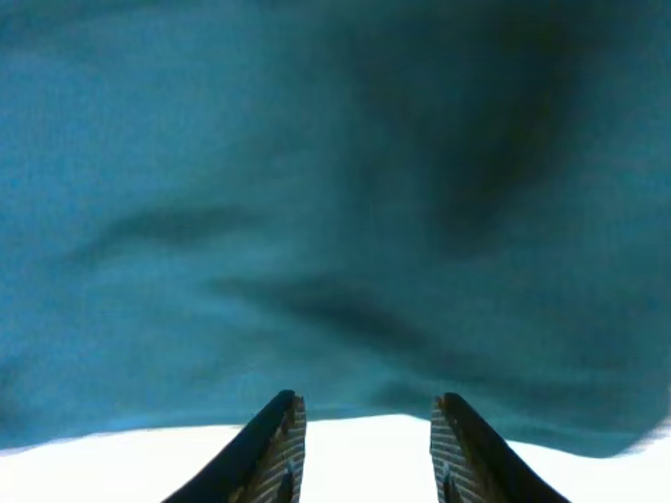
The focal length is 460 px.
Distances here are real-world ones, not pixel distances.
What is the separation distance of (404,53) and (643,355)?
130mm

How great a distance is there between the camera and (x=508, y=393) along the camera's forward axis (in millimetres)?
152

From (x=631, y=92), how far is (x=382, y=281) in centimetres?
8.6

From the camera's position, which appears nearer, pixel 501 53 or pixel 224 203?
pixel 501 53

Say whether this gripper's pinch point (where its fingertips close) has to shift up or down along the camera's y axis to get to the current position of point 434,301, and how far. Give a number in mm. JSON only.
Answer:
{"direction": "up", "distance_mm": 19}

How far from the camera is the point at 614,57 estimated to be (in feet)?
0.348

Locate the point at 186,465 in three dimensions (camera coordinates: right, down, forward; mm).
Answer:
(-86, 124, 268)

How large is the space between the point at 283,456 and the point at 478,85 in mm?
96

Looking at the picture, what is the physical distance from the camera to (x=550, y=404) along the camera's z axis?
0.154 metres

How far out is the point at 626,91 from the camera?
0.110 metres

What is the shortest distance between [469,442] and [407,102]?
0.279 ft

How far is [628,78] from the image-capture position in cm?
10.8

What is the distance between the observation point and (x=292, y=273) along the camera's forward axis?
0.490 ft

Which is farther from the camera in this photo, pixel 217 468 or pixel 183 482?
pixel 183 482

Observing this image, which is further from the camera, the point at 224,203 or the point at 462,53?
the point at 224,203

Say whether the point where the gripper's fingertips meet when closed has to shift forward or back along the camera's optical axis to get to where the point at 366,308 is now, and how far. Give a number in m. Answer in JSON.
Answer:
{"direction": "forward", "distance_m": 0.056}

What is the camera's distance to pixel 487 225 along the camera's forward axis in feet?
0.432

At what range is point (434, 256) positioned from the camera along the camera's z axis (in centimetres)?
13.9

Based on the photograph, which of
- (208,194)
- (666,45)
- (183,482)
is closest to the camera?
(666,45)

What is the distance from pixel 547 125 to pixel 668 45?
32mm

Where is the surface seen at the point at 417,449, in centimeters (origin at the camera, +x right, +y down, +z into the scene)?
(3.9, 9.4, 21.2)

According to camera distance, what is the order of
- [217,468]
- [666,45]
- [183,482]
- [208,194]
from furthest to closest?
1. [183,482]
2. [208,194]
3. [666,45]
4. [217,468]

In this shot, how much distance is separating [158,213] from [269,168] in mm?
43

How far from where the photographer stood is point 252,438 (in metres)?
0.072

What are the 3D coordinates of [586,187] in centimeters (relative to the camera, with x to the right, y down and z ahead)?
(7.1, -1.8, 12.3)

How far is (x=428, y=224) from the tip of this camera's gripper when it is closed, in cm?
6.2

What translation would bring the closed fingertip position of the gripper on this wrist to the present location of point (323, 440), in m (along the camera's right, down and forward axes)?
(-0.012, 0.059, 0.130)
